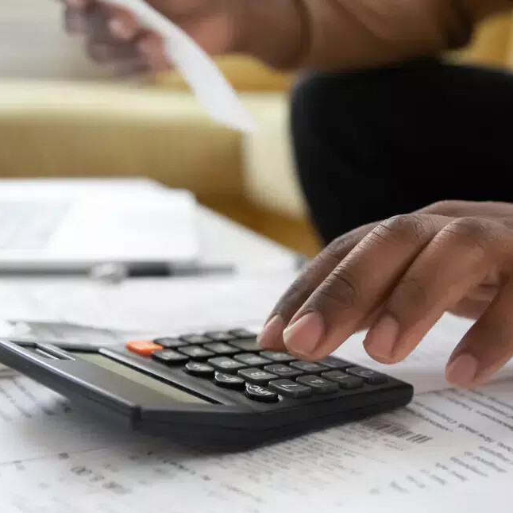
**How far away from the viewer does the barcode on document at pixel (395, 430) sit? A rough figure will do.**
about 50cm

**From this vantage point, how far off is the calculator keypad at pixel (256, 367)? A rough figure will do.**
about 53cm

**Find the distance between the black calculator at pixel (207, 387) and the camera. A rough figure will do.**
about 50cm

